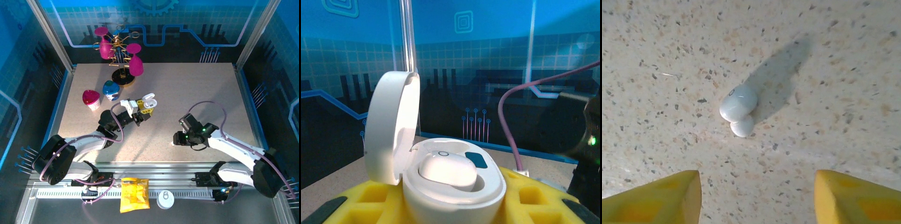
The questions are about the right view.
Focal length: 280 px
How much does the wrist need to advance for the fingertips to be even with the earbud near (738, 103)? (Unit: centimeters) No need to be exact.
Approx. 5 centimeters.
